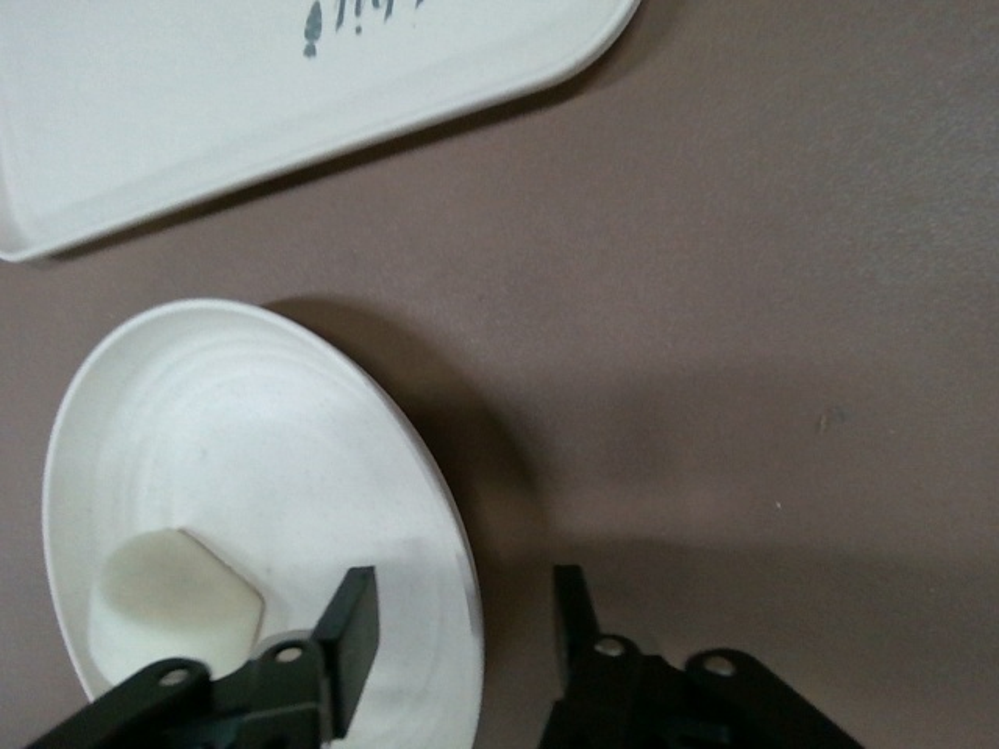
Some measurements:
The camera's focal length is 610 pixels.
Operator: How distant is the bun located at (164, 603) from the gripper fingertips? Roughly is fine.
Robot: 12 centimetres
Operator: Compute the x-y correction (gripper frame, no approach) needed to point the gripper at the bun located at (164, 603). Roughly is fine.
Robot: 11 centimetres to the left / 3 centimetres down
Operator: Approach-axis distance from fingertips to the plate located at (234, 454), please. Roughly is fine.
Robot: 7 centimetres
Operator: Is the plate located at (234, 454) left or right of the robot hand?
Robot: Left
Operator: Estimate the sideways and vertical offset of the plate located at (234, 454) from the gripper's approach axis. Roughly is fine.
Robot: 9 centimetres to the left / 2 centimetres up
